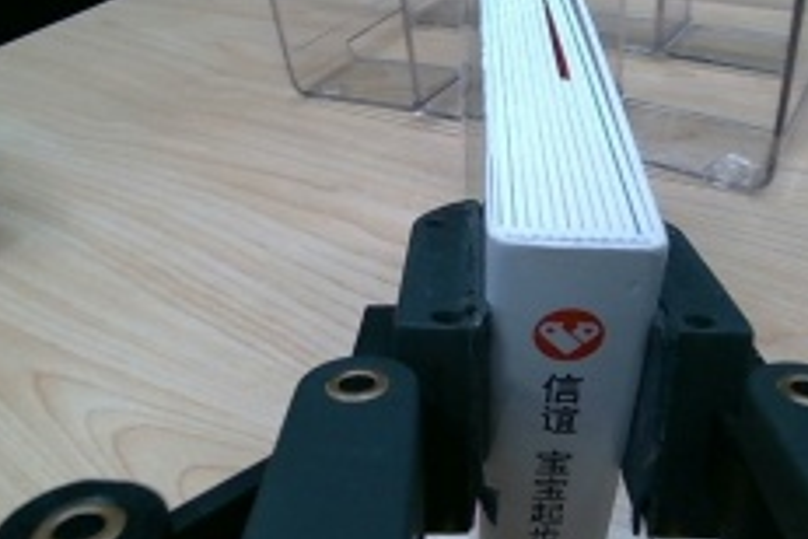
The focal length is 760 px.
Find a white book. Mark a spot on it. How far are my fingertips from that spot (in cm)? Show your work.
Where the fingertips would meet: pixel (538, 289), depth ≈ 11.2 cm
White book: pixel (575, 250), depth ≈ 7.2 cm
Forward = object depth − fingertip depth = 7.2 − 11.2 = -4.0 cm
Right of the fingertips ≈ 0.0 cm
Down from the fingertips ≈ -0.6 cm
Total distance = √(forward² + right² + down²) = √((-4.0)² + 0.0² + (-0.6)²) = 4.0 cm
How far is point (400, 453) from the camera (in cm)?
6.3
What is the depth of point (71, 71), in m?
0.46
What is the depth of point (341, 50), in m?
0.41
